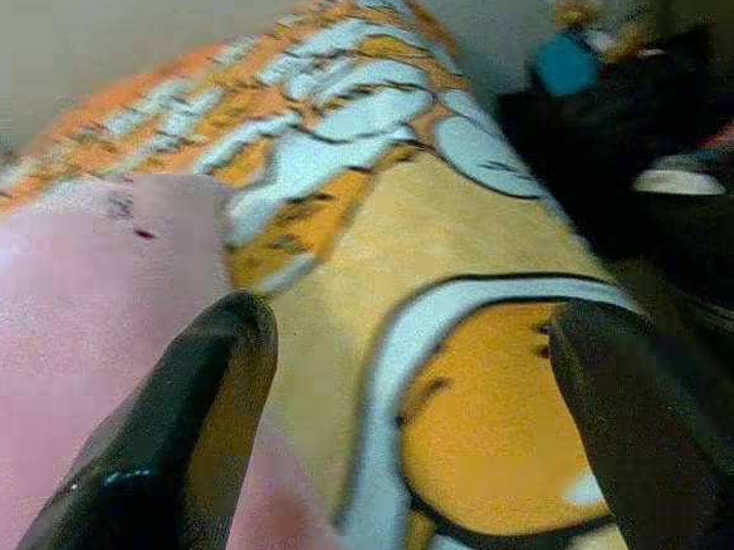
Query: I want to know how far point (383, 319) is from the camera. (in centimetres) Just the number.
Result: 27.5
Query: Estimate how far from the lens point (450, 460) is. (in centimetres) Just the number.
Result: 21.2
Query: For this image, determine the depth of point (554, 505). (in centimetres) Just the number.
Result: 19.1
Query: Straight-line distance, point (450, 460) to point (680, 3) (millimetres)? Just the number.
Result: 1048
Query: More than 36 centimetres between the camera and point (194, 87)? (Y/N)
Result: Y
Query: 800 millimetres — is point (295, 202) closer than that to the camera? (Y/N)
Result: Y
